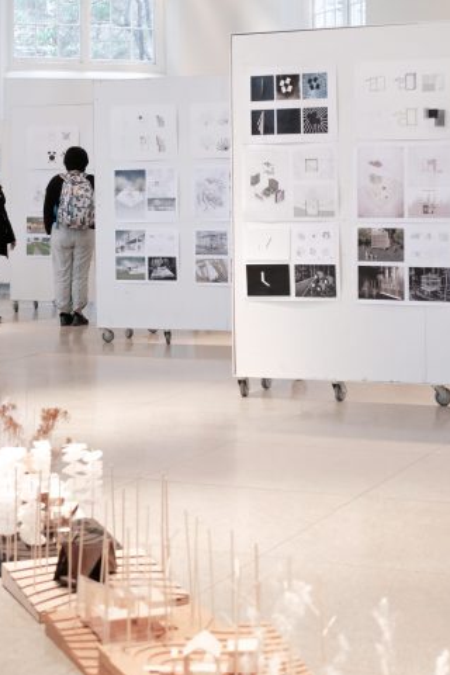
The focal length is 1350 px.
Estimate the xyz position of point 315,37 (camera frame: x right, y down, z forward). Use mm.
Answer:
(580, -1919, 8576)

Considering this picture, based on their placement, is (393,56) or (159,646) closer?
(159,646)

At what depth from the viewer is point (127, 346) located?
41.7 feet

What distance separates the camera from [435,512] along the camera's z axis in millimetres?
5859

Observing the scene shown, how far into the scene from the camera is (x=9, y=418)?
6.66m

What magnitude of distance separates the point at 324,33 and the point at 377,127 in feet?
2.30

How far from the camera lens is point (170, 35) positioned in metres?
23.8

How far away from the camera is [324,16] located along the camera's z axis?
21.9 metres

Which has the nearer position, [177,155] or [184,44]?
[177,155]

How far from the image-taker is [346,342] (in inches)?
341

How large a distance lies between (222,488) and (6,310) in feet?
38.1

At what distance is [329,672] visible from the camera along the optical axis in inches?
150

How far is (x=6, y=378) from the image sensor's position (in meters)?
10.4

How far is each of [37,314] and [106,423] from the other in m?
8.53

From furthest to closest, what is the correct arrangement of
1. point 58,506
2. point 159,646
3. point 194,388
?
point 194,388 → point 58,506 → point 159,646

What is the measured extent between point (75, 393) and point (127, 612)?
5.70 meters

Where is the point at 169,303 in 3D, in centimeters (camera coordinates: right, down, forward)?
(-52, -32, 1266)

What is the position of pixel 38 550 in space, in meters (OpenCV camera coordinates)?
(-0.67, 0.77, 4.93)

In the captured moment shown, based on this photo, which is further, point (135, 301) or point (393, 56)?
point (135, 301)

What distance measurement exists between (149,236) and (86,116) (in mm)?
4260

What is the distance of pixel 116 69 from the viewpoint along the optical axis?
78.6ft

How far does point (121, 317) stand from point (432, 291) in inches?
196

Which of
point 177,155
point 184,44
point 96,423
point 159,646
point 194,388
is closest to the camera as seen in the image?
point 159,646
